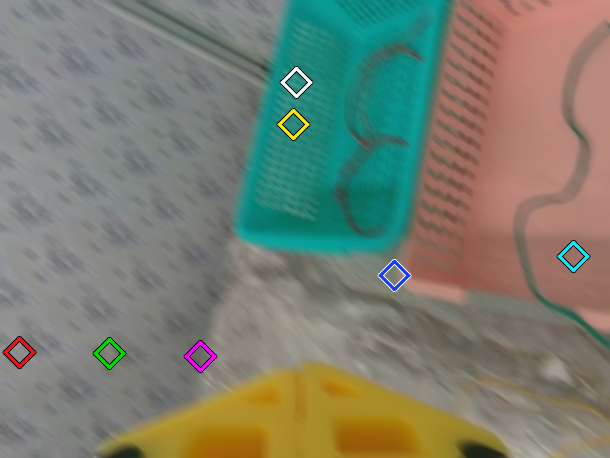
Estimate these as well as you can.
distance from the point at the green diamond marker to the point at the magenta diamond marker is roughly 15 centimeters
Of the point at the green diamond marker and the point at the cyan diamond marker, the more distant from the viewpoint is the point at the green diamond marker.
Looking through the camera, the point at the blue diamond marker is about 53 centimeters away.
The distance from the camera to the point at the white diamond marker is 63 centimeters.
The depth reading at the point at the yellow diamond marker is 63 centimeters.
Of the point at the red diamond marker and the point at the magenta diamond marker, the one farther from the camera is the point at the magenta diamond marker.
